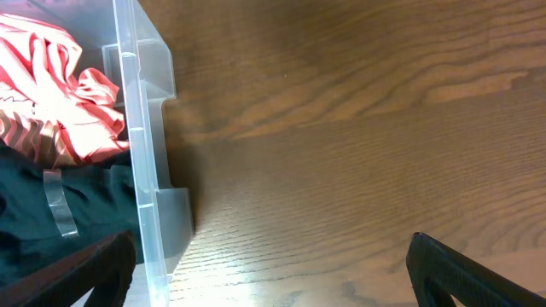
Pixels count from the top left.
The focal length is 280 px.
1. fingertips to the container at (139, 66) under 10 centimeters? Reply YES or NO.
NO
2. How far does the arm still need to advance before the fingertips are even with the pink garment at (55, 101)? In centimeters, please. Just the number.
18
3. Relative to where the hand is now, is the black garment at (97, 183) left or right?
left
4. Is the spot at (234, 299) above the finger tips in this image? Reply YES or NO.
NO
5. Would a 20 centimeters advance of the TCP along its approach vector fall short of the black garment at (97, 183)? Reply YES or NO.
NO
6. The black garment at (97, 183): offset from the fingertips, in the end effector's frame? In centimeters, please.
left: 15, down: 5, forward: 13
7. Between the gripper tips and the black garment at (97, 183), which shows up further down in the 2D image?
the gripper tips
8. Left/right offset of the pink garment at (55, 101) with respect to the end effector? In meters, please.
left: 0.20
